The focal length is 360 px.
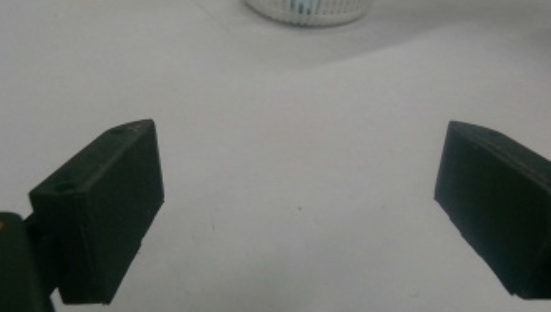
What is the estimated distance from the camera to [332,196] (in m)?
0.182

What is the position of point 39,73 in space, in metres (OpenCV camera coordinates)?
(-0.146, -0.051, 0.226)

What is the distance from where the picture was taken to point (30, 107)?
0.204 meters

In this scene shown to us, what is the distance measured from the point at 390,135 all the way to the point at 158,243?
148mm

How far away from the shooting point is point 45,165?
0.175 m

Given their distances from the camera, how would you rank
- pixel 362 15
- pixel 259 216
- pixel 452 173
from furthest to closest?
pixel 362 15, pixel 259 216, pixel 452 173

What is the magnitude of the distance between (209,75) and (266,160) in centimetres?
8.5

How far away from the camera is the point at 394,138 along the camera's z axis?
0.722ft

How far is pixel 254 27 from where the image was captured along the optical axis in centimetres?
30.3

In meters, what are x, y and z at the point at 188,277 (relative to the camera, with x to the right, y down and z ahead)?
(-0.035, 0.049, 0.143)

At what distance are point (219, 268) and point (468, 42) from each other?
31.2 centimetres

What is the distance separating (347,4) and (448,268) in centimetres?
23.4

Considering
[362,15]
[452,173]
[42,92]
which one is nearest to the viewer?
[452,173]

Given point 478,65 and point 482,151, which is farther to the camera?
point 478,65

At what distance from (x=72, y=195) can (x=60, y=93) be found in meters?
0.179

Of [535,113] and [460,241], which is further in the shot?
[535,113]

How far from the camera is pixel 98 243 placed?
71 millimetres

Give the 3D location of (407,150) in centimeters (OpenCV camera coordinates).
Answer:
(7.9, -0.3, 21.4)

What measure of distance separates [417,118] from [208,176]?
0.144m

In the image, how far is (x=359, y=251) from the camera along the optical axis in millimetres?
161

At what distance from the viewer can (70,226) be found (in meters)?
0.068

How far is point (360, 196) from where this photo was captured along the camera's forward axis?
7.24 inches

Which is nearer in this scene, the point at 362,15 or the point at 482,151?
the point at 482,151
